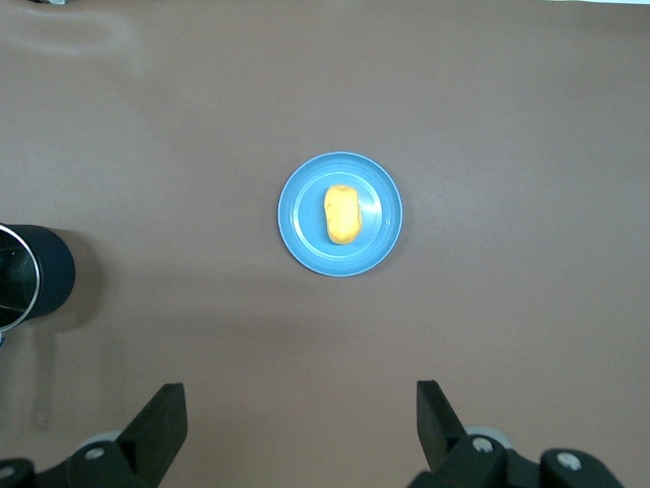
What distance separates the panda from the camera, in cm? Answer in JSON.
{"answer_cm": null}
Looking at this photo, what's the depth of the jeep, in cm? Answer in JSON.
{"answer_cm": null}
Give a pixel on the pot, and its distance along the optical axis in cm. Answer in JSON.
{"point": [51, 269], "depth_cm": 61.1}
